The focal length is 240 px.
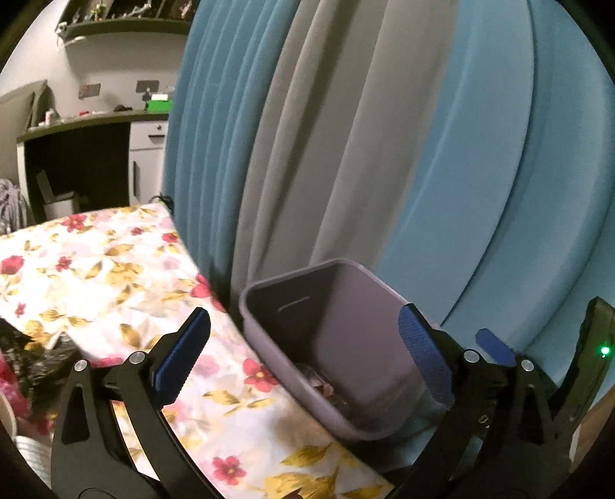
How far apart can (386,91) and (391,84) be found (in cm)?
1.5

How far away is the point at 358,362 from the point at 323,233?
270mm

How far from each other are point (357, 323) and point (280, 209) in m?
0.25

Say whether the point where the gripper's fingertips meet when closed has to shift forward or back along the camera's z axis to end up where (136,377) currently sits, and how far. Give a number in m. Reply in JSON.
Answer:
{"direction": "back", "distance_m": 0.078}

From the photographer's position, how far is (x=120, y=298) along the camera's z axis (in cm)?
23.7

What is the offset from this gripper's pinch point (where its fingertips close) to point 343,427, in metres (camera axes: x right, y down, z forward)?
(0.035, 0.125, 0.026)

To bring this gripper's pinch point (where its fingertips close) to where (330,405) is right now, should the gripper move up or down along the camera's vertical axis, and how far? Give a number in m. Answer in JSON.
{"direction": "down", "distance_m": 0.108}

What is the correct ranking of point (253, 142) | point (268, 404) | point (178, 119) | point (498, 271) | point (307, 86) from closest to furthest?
point (268, 404) < point (498, 271) < point (307, 86) < point (253, 142) < point (178, 119)

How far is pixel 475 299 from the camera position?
0.829 ft

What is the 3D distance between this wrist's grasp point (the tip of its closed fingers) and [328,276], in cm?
26.7

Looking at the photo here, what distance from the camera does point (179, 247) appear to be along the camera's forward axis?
36.3 centimetres

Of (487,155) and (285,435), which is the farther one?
(487,155)

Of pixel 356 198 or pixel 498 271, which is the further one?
pixel 356 198

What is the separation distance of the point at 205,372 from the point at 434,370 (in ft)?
0.73

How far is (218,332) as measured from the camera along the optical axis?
0.26m

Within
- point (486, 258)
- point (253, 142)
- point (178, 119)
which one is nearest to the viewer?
point (486, 258)

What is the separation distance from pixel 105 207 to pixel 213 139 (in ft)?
3.12

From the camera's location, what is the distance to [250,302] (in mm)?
279

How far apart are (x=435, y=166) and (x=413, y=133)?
61 mm

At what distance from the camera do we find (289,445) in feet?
0.53

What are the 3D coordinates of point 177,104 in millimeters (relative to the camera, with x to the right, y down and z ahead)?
(-587, -645, 823)

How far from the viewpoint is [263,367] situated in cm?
23.4

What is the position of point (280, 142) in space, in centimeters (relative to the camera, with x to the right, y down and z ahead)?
(-3.9, -16.5, 35.5)

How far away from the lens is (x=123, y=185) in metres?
0.98

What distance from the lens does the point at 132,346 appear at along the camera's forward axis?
19.3 cm

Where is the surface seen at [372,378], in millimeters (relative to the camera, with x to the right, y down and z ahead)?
(135, 266, 395)

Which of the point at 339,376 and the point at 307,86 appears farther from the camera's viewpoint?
the point at 339,376
